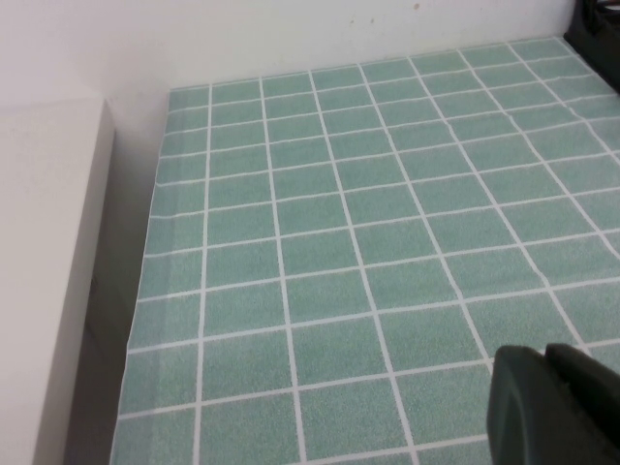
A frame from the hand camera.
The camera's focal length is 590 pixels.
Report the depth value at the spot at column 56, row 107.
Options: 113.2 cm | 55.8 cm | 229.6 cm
55.8 cm
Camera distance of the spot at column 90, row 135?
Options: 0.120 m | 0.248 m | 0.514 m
0.514 m
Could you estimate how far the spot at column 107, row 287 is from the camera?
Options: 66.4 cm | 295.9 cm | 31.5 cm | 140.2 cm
66.4 cm
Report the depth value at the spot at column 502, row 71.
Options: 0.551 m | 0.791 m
0.551 m
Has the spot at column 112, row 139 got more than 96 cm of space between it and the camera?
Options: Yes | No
No
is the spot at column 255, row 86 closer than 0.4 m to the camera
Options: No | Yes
No
